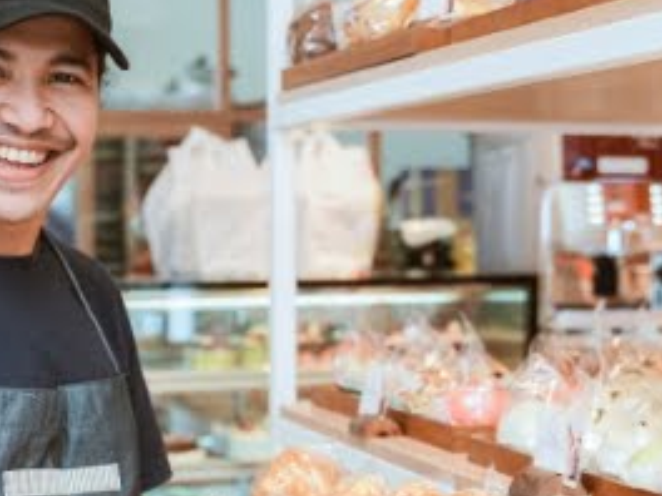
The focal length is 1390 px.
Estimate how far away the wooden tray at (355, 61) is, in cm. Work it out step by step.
Endpoints: (282, 82), (449, 29)
True size ~ 23.2 cm
Size in the image = sqrt((449 - 282)**2 + (82 - 29)**2) = 175 px
Depth = focal length * true size / size in the image = 1390 * 23.2 / 175 = 184.3 cm
